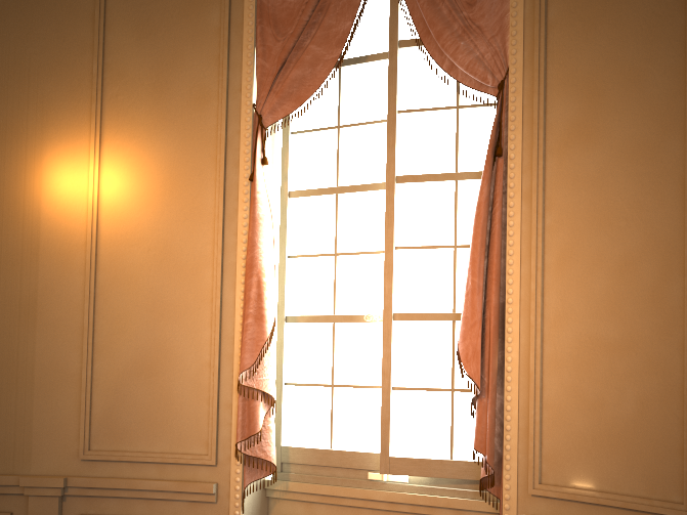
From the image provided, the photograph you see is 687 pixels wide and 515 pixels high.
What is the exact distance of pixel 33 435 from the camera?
4.44 metres

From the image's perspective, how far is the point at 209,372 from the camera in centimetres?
433

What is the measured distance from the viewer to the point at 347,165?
4.42 meters

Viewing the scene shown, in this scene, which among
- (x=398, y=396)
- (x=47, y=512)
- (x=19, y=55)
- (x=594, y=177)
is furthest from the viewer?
(x=19, y=55)

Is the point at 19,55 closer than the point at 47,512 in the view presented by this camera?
No

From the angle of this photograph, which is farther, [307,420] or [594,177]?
[307,420]

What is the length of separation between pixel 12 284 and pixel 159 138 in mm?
1014

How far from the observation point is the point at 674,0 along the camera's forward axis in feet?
10.5

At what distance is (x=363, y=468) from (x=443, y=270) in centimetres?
99

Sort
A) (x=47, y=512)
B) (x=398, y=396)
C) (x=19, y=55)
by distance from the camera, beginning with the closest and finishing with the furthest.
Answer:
(x=398, y=396) < (x=47, y=512) < (x=19, y=55)

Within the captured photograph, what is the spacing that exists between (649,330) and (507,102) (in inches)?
45.5

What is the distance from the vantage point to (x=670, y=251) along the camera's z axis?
3.10 meters

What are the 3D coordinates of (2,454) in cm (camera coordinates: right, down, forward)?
(-166, 96, 443)

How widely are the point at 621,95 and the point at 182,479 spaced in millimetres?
2617

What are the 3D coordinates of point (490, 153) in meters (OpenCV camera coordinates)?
(0.60, -0.42, 3.69)

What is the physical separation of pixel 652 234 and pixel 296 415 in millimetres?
2001

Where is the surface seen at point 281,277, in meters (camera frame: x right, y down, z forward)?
(-0.31, 0.10, 4.52)

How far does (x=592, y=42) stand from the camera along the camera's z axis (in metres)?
3.46

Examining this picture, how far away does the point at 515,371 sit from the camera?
140 inches

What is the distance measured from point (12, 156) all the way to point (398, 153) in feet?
6.37

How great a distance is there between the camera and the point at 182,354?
4.38 meters

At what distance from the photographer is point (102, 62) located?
4.63 m

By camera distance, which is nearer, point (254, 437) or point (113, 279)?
point (254, 437)
